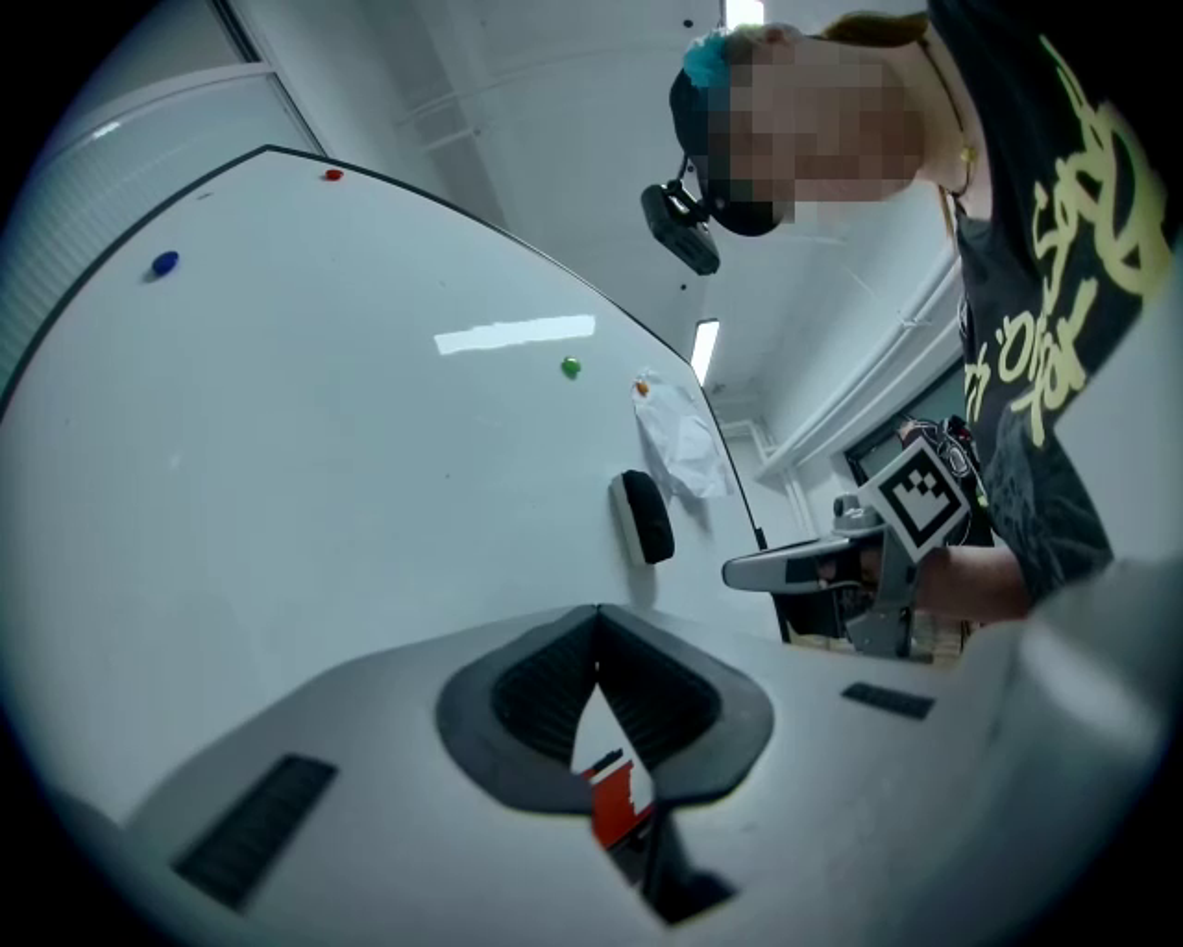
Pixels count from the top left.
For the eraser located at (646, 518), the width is 58 millimetres.
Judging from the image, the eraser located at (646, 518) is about 110 millimetres long.
